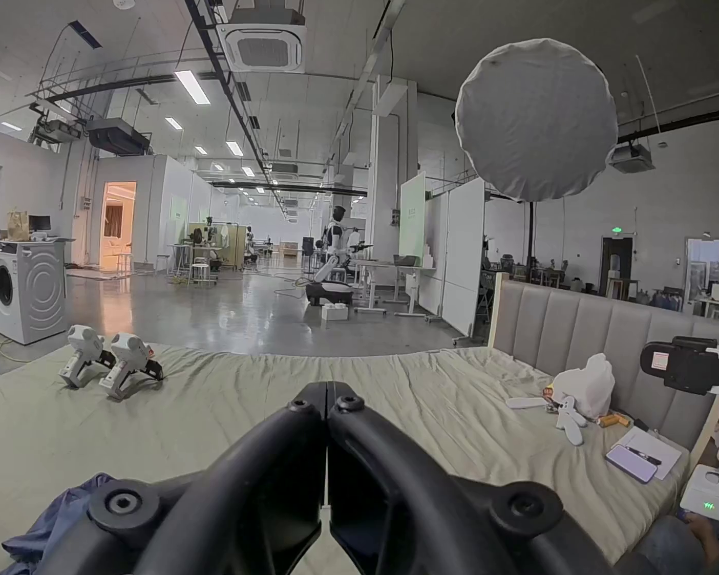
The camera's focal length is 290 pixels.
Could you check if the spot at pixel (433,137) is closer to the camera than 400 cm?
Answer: no
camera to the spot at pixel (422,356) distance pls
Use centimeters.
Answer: about 128.5 cm
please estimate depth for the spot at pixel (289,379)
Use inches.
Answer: about 37.9 in
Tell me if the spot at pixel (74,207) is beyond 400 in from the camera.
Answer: no
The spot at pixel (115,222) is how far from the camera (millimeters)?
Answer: about 5376 mm
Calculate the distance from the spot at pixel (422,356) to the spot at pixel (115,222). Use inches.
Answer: about 305.6 in
